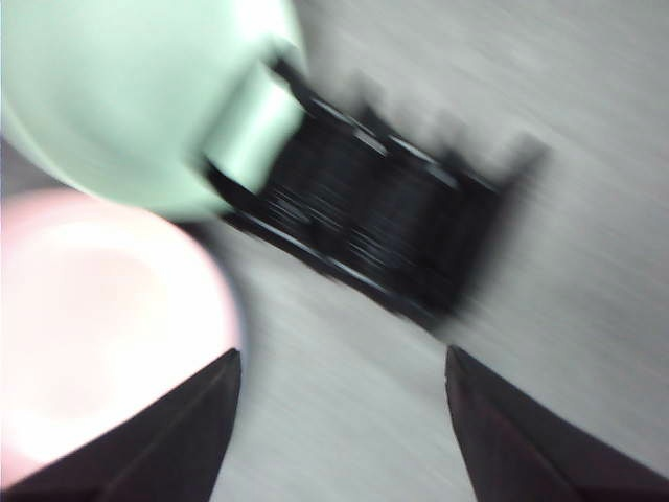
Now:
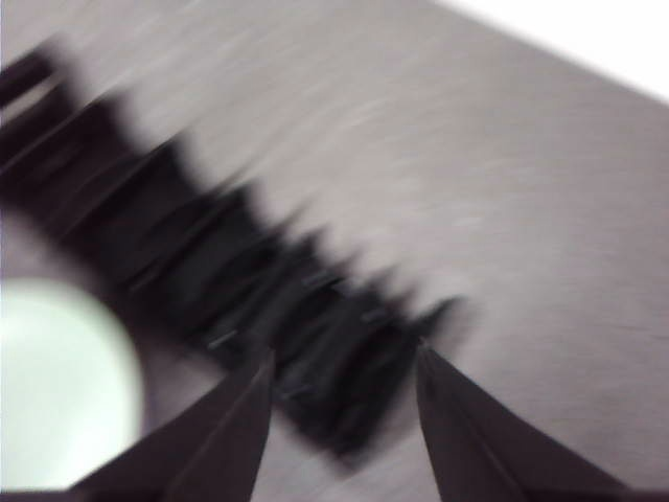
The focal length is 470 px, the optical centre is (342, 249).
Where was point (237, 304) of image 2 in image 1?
[295, 187]
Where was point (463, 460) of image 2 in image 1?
on the gripper
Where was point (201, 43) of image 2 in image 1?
out of view
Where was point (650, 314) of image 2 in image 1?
out of view
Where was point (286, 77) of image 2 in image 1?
out of view
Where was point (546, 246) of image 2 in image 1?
[627, 85]
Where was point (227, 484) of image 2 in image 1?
on the gripper
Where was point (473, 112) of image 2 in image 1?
out of view
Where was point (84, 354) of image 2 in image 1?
[151, 253]
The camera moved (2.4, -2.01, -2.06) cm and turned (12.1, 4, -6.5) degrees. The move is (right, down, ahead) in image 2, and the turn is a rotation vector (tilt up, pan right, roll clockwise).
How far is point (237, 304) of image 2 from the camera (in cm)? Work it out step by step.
Same point in image 1: (295, 187)
Lens distortion: small
With the camera's turn undone = (295, 187) rotated by (-12.1, -4, 6.5) degrees = (264, 280)
Shift in x = 264 − 237 = 27 px
Pixels from centre = 264 − 342 = -78 px
Depth = (focal length × move right − pixels from centre × move ahead) ÷ shift = (470 × 2.4 − (-78) × (-2.06)) ÷ 27 = (1128 − 160.68) ÷ 27 = 967.32 ÷ 27 = 35.8 cm
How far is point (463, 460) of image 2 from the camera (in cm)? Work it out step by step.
Same point in image 1: it moves with the camera, so can't triangulate
Depth ≈ 8.5 cm
